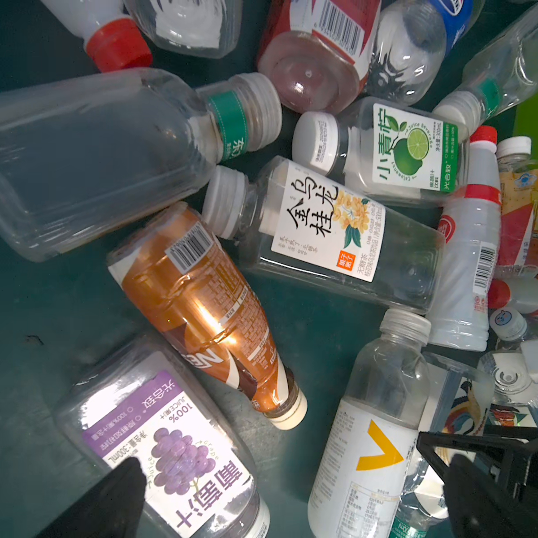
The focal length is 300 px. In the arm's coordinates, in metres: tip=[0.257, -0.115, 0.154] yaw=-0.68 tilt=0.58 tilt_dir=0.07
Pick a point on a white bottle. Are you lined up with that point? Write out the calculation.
White bottle: at (468, 227)
Where the gripper would land: (222, 367)
Gap right in the picture ~ 0.219 m
Gap up in the picture ~ 0.086 m
Picture right, in the arm's axes = (cos(yaw), sin(yaw)) = (cos(-0.68), sin(-0.68)) = (0.778, -0.629)
Picture up, in the arm's axes = (-sin(yaw), cos(yaw)) = (0.629, 0.778)
Move = gap right * picture right + gap up * picture up = 0.219 * (0.778, -0.629) + 0.086 * (0.629, 0.778) = (0.224, -0.071) m
Goal = tip + move = (0.257, -0.115) + (0.224, -0.071) = (0.481, -0.186) m
Distance to move = sqrt(0.224**2 + (-0.071)**2) = 0.235 m
Lined up (within 0.02 m)? 0.235 >= 0.02, so no
